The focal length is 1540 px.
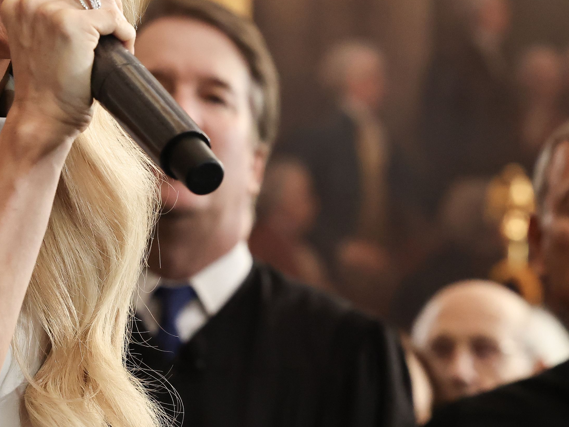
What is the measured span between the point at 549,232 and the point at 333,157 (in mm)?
4339

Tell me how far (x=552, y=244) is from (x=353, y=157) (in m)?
4.41

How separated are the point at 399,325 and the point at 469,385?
2353mm

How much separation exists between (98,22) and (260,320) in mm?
2117

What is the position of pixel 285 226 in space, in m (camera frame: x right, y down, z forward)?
(0.00, 0.07, 7.82)

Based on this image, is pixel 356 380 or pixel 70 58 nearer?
pixel 70 58

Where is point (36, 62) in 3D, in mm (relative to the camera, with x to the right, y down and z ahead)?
(-246, -150, 1515)

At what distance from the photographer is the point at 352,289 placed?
25.8 feet

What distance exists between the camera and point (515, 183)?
27.0 ft

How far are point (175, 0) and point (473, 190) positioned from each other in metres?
4.67

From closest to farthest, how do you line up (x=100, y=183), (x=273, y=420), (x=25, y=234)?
(x=25, y=234) → (x=100, y=183) → (x=273, y=420)

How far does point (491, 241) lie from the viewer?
8.09 m

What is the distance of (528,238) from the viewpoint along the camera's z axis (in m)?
3.88

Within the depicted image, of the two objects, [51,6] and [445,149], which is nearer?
[51,6]

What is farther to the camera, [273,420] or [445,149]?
[445,149]

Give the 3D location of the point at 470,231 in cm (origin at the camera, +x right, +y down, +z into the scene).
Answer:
(96, 9, 811)

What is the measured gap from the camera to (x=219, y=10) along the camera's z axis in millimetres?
3726

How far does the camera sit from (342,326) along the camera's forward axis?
3575mm

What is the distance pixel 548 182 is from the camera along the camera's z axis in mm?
3778

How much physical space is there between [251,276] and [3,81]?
72.3 inches

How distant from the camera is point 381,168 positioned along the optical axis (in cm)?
811

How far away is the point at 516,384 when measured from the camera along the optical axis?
385cm

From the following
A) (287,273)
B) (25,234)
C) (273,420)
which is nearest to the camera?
(25,234)
